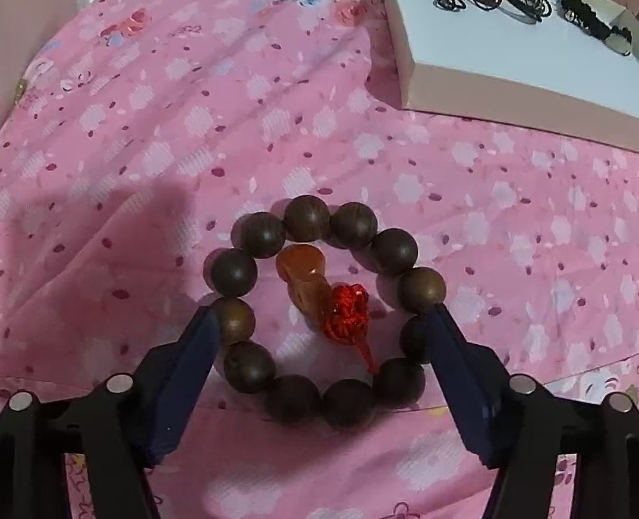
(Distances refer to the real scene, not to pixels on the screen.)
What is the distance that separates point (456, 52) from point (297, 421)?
0.813 ft

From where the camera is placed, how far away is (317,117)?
18.1 centimetres

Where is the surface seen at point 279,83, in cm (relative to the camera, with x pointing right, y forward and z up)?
(-2.2, 18.7, 9.7)

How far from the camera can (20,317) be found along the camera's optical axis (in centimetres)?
10.8

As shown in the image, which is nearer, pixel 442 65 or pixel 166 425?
pixel 166 425

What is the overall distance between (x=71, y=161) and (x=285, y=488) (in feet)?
0.620

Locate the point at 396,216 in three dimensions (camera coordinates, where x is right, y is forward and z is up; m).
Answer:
(0.035, 0.165, 0.019)

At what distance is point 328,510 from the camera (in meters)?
0.114

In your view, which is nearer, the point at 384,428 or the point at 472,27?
the point at 384,428

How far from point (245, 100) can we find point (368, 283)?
0.115m

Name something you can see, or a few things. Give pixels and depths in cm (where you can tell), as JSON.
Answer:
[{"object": "shallow white tray", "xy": [545, 102], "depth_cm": 17.0}, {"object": "orange carved pendant", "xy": [298, 277], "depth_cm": 14.7}, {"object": "pink floral bedspread", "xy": [176, 126], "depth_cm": 16.8}, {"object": "wooden bead bracelet", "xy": [323, 316]}]

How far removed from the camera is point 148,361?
0.082 meters

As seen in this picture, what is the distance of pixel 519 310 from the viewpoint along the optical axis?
0.148 metres

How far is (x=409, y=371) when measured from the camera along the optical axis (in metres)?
0.126

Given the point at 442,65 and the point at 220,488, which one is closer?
the point at 220,488

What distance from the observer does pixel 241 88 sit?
0.181 meters

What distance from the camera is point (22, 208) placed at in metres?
0.152

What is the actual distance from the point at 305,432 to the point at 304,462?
0.47 inches
